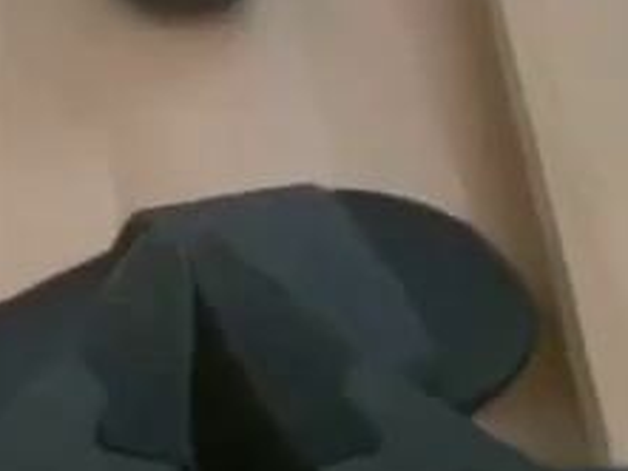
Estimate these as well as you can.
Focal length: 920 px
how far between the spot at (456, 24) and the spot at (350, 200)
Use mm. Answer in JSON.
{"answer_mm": 135}
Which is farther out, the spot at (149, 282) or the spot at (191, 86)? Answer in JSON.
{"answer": "spot at (191, 86)"}
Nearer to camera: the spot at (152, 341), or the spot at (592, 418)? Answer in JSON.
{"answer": "spot at (152, 341)"}
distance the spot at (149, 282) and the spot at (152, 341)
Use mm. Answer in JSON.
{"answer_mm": 13}
